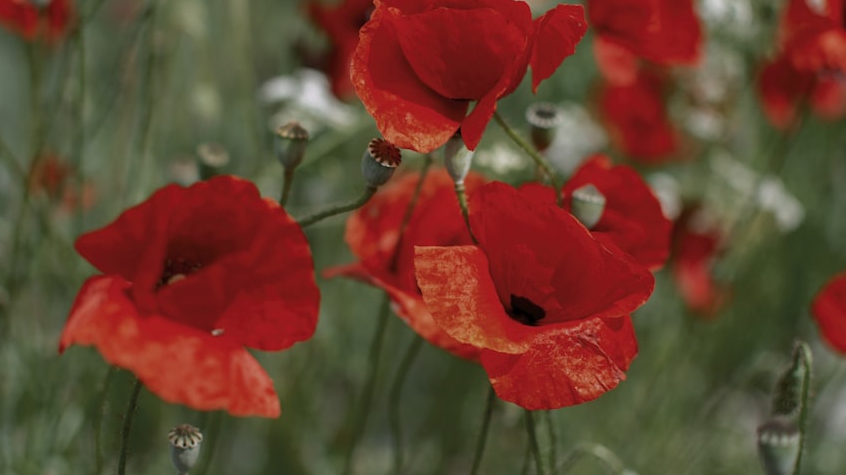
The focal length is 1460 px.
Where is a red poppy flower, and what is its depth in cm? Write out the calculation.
Position in the image: (198, 294)
Edge pixels: (70, 312), (312, 278)
Size in pixels = sqrt((312 - 70)**2 + (312 - 278)**2) = 244 px
True size ~ 6.1 cm
Distance from the camera = focal length * true size / size in pixels = 1460 * 6.1 / 244 = 36.5 cm
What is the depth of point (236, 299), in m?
0.37
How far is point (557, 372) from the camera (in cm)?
36.0
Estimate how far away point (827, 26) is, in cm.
50.8
